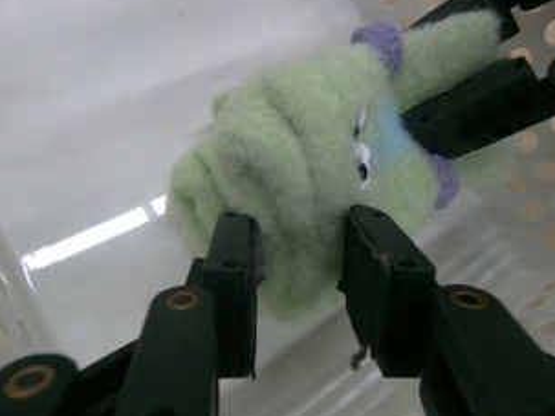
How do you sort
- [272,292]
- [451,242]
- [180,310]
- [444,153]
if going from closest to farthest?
[180,310] < [272,292] < [444,153] < [451,242]

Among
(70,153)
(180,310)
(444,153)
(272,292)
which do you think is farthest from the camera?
(70,153)

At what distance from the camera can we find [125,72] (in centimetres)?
16.3

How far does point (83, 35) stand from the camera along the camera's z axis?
0.530 feet

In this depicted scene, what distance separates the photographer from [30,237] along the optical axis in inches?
5.39

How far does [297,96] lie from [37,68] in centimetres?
11.9

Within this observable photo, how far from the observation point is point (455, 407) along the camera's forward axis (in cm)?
6.3

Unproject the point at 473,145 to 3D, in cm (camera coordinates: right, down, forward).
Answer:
(5.6, -1.8, 11.4)

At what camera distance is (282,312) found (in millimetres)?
99

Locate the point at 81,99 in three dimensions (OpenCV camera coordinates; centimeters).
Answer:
(-7.7, -4.3, 15.5)

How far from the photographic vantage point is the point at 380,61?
10.6 cm

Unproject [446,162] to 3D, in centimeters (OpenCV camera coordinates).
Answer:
(5.3, -1.5, 12.7)

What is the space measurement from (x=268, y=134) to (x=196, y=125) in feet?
0.28

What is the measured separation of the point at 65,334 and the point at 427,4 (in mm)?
199

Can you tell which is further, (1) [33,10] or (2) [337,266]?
(1) [33,10]

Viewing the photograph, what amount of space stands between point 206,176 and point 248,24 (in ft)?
0.38

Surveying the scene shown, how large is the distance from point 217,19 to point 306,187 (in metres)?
0.13

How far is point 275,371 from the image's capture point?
15.0 cm

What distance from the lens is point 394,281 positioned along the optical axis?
7.1cm

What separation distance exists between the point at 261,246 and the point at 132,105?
9.9 centimetres

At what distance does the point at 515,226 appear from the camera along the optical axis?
0.644 feet

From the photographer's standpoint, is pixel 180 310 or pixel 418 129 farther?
pixel 418 129

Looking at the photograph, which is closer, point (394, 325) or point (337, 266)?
point (394, 325)
